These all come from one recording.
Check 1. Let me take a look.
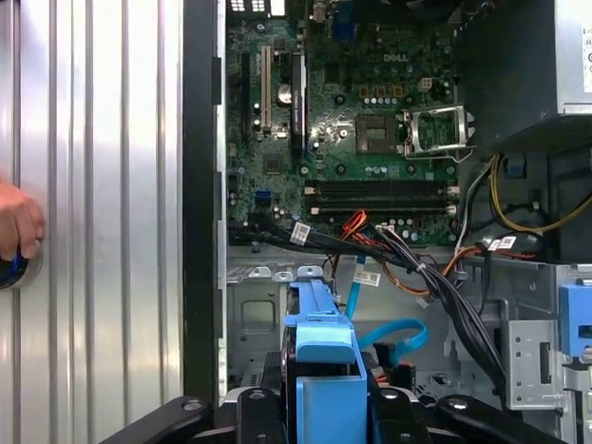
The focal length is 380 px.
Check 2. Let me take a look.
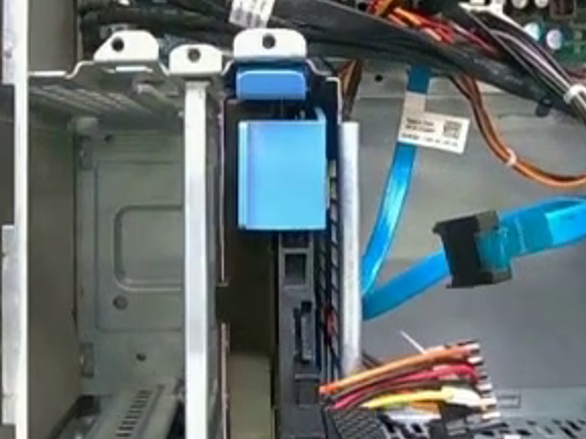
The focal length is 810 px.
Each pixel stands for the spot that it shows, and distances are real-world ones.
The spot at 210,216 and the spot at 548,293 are 0.209m apart.
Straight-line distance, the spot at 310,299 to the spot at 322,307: 0.007m.
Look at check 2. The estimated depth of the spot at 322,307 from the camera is 0.207m.
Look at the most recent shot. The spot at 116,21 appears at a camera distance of 0.285m.
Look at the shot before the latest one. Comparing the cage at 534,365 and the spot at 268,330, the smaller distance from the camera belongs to the cage at 534,365.
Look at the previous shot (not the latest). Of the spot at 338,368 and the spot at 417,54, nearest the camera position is the spot at 338,368.
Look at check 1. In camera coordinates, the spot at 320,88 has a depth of 0.406m.
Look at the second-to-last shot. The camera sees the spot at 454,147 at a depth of 0.385m.
